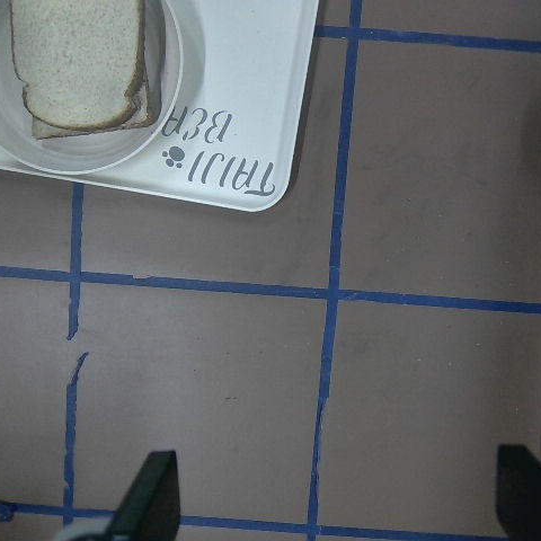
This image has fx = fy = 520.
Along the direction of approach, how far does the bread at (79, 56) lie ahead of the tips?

Approx. 29.8 cm.

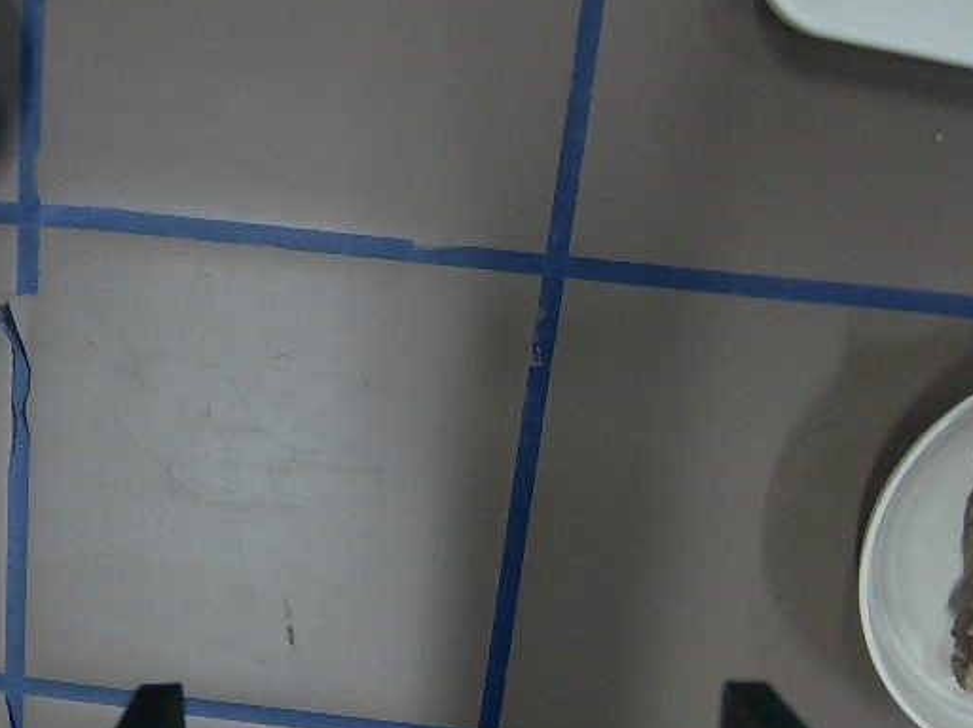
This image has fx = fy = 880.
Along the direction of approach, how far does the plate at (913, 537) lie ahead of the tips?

Approx. 24.1 cm.

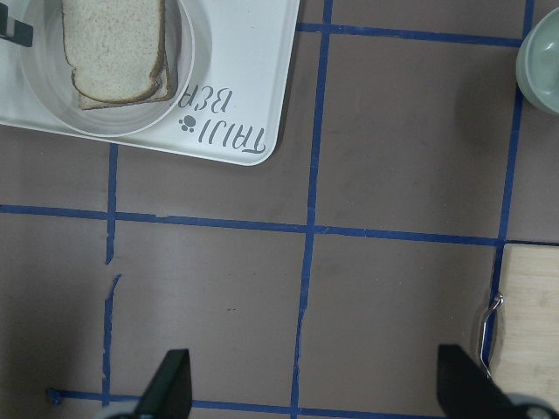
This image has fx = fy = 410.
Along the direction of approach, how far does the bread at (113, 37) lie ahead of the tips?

Approx. 29.9 cm.

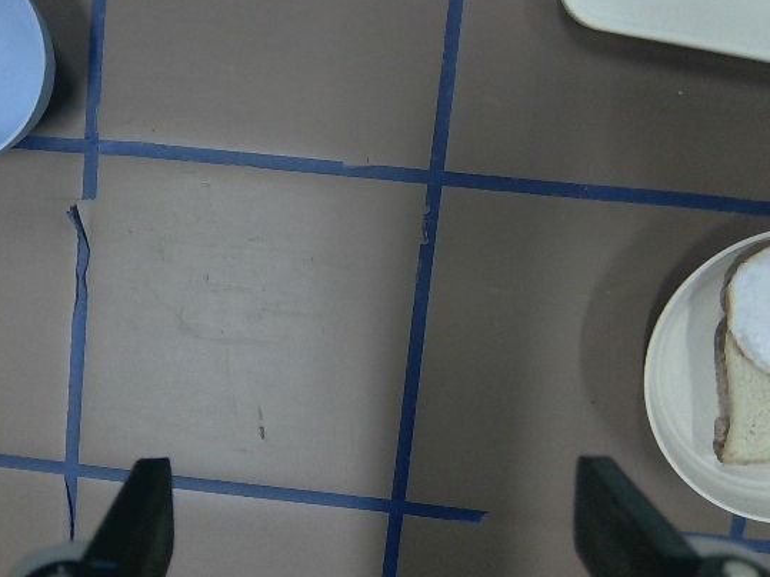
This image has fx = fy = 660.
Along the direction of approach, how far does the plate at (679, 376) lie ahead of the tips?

Approx. 28.8 cm.

